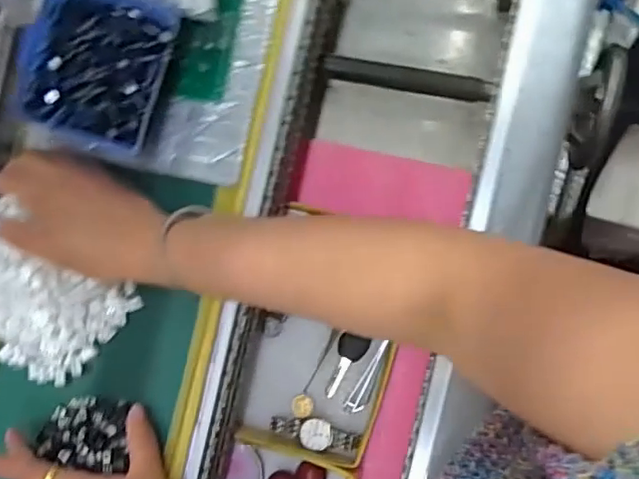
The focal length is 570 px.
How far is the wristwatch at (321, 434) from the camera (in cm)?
48.9
